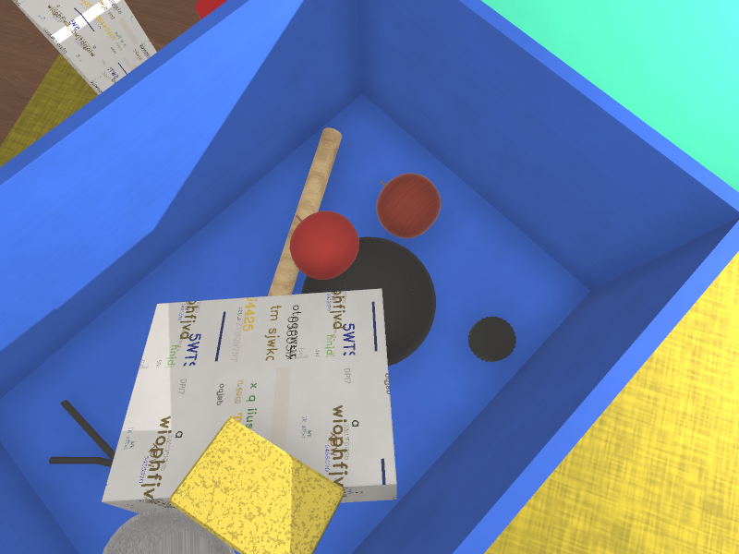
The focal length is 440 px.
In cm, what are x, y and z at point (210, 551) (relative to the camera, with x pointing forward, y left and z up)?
(35.0, 12.7, -21.8)

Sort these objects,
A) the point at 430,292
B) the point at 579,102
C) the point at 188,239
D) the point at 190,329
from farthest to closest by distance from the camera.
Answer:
the point at 188,239
the point at 430,292
the point at 190,329
the point at 579,102

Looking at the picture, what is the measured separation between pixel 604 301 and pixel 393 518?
11.18 inches

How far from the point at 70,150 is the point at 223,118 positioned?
0.138 meters

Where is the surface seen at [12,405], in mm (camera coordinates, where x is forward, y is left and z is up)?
(479, 388, -140)

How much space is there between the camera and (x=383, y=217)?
1.572 ft

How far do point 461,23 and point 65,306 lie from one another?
46.2 cm

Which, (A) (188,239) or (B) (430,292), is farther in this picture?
(A) (188,239)

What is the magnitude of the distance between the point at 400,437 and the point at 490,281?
0.202 meters

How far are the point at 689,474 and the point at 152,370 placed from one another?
534mm

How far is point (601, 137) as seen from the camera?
33.8 cm

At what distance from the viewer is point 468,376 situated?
0.482 metres

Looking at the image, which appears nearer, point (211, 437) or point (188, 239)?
point (211, 437)

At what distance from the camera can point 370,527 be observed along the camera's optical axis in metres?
0.443

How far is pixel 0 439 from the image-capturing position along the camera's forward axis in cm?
47.0

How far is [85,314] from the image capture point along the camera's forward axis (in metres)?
0.484

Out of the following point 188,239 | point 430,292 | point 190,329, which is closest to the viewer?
point 190,329

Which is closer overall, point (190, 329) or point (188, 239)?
point (190, 329)

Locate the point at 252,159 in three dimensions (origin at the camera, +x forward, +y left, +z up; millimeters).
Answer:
(505, 134, 135)

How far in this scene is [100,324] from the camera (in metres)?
0.502

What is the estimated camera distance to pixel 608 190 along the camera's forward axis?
0.373m

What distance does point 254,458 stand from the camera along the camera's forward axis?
29.6cm

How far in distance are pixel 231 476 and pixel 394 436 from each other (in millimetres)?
216
